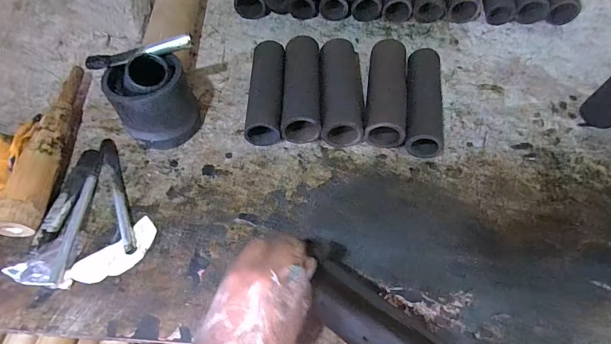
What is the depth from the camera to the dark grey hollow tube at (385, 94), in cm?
54.5
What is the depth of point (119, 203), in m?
0.467
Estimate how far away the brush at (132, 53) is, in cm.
47.5
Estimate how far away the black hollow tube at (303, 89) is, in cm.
55.8
